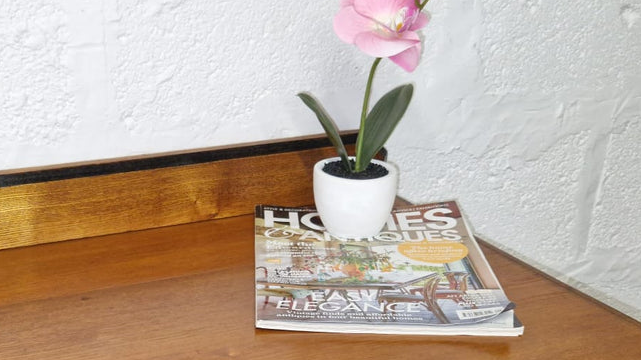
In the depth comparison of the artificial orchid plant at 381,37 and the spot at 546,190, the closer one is the artificial orchid plant at 381,37.
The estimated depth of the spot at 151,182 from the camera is 117.0 cm.
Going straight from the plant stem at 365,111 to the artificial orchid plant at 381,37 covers 6.8 cm.
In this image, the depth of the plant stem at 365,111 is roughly 111.4 cm.
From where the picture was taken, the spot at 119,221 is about 117.0 cm away.
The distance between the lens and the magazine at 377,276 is 104.8 cm.
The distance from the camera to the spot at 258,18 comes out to 119.1 cm.
